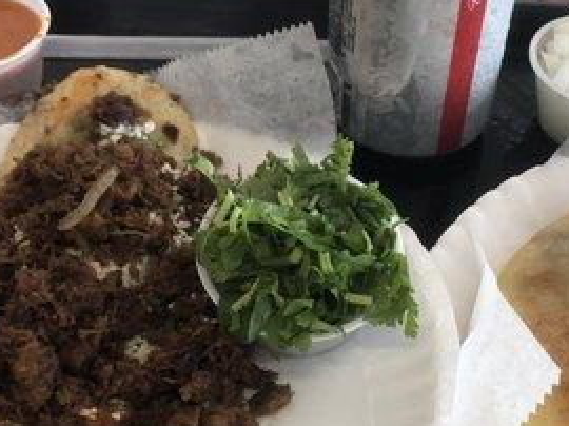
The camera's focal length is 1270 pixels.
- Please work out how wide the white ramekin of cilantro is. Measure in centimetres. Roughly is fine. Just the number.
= 7
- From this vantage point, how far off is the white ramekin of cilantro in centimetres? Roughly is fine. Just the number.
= 39
